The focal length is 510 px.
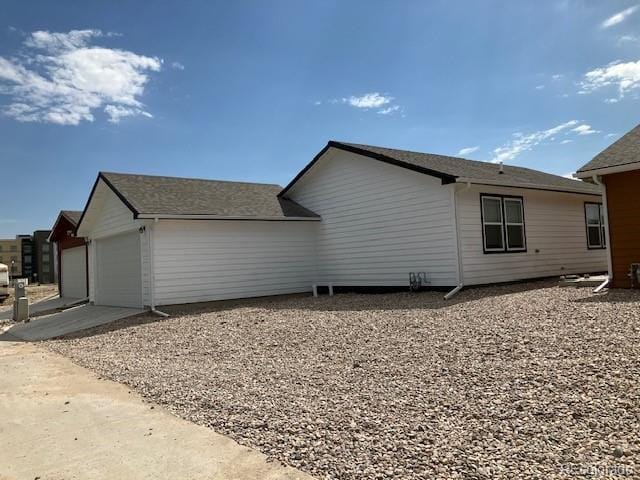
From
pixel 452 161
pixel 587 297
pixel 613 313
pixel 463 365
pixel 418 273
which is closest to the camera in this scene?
pixel 463 365

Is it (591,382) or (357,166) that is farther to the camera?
(357,166)

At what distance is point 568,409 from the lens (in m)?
4.11

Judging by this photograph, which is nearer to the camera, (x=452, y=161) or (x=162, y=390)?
(x=162, y=390)

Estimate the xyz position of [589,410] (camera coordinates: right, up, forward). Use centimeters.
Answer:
(215, -136, 404)

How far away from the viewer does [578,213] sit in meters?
16.2

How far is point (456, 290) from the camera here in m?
12.0

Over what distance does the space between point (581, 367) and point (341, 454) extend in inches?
108

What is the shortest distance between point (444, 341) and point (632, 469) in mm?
3804

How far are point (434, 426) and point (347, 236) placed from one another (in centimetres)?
1166

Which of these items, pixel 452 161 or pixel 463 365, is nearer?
pixel 463 365

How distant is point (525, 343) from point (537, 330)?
27.8 inches

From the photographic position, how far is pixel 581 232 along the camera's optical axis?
16.2 metres

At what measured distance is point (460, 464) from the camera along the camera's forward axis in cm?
342

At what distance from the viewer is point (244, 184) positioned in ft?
63.2

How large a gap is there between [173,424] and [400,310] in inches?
239

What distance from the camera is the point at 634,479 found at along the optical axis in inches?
118

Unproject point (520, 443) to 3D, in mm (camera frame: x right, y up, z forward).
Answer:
(1439, -1461, 3633)

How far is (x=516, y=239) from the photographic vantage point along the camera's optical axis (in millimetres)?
14055

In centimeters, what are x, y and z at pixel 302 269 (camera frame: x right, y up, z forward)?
(-57, -97, 1662)

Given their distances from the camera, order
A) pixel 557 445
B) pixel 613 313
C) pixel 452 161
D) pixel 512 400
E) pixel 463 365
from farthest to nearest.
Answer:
1. pixel 452 161
2. pixel 613 313
3. pixel 463 365
4. pixel 512 400
5. pixel 557 445

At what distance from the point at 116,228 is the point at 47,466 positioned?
12.9 m

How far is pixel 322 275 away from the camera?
55.1 ft
